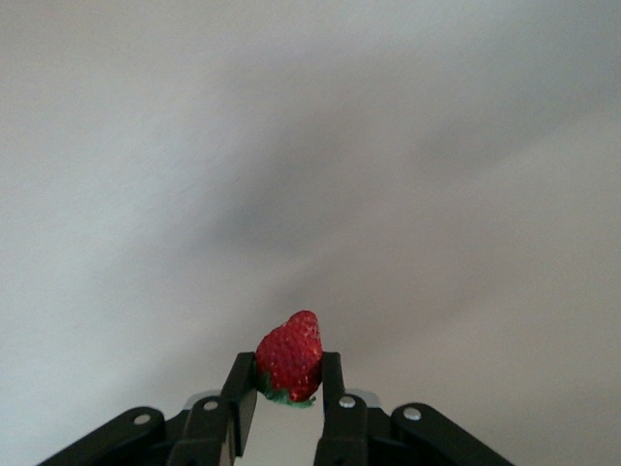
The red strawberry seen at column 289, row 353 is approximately 2.7 centimeters in width.
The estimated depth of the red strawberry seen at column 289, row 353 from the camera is 15.0 centimeters.
